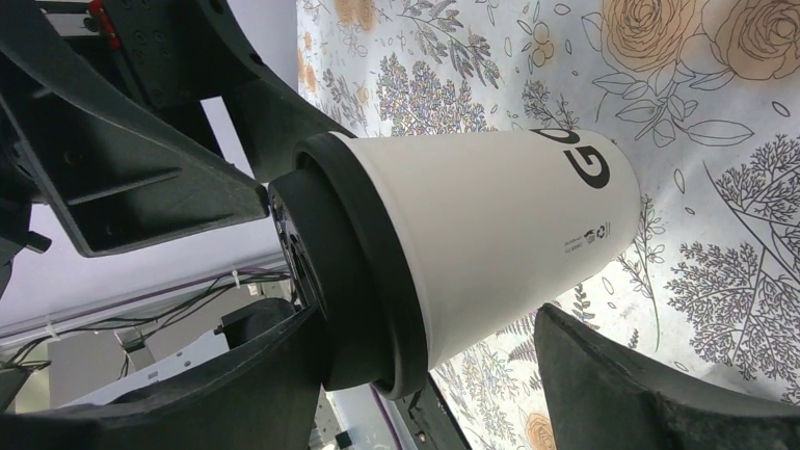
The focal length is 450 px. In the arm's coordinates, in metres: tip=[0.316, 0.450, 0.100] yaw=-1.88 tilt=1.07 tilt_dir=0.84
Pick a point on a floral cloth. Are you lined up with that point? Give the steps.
Floral cloth: pixel (721, 83)
Going straight down, the gripper lands at: (616, 243)
Offset right in the picture ≈ 0.024 m
Offset up in the picture ≈ 0.066 m
Picture right, in the arm's axes = (cos(yaw), sin(yaw)) = (cos(-1.88), sin(-1.88)) = (-0.304, -0.953)
Picture up, in the arm's axes = (-sin(yaw), cos(yaw)) = (0.953, -0.304)
Move = offset right * picture right + offset up * picture up = 0.024 * (-0.304, -0.953) + 0.066 * (0.953, -0.304) = (0.056, -0.043) m
Goal = tip + move = (0.316, 0.450) + (0.056, -0.043) = (0.372, 0.407) m
Distance to move = sqrt(0.056^2 + (-0.043)^2) = 0.071 m
Lined up (within 0.02 m)? 0.071 >= 0.02, so no
